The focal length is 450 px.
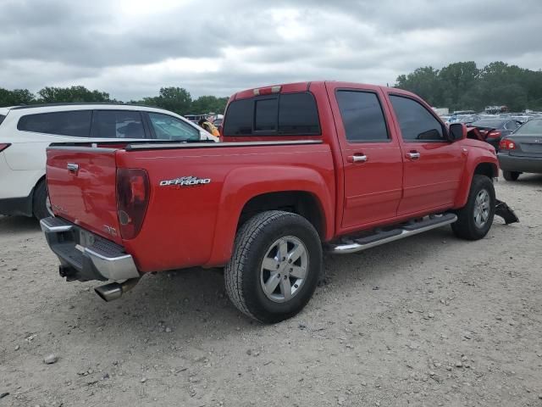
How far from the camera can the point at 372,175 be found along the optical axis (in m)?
4.02

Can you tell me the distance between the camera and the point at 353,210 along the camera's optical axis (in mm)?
3965

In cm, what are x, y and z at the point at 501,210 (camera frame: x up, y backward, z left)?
(-10, -608, -311)

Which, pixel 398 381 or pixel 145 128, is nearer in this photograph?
pixel 398 381

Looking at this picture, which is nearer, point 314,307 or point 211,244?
point 211,244

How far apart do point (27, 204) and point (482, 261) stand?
566 centimetres

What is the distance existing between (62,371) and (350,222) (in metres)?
2.50

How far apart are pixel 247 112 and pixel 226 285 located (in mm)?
2015

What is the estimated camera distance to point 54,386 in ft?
9.04

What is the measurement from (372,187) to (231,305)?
1.61m

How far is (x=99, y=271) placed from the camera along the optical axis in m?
2.84

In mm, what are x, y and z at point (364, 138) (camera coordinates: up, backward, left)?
(582, -4055, -841)

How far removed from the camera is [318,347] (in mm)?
3129

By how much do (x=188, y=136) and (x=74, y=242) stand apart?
4.13 m

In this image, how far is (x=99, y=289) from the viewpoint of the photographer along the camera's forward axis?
9.71 feet

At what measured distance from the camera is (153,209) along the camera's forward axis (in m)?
2.73

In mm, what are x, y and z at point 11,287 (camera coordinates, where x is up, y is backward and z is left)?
(-794, -4293, 2469)

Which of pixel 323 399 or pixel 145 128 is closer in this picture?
pixel 323 399

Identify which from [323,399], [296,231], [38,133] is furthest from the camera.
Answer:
[38,133]

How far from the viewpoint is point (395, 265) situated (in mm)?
4719

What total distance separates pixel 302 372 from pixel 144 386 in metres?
0.98

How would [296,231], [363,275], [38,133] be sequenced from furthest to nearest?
[38,133] > [363,275] > [296,231]

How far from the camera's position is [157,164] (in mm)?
2721
